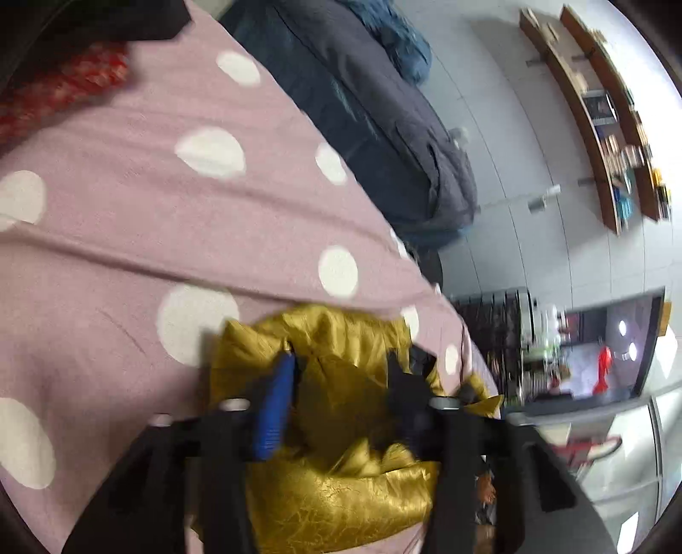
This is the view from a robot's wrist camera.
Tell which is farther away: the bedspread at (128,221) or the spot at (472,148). The spot at (472,148).
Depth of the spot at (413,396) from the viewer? 84 millimetres.
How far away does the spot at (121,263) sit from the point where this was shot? 149 millimetres.
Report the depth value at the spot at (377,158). 744 millimetres.
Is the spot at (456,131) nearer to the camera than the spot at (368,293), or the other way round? The spot at (368,293).
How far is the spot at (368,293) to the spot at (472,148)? 1251 millimetres.
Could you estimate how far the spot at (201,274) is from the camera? 203 millimetres.
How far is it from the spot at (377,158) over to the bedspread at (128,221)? 743 millimetres.
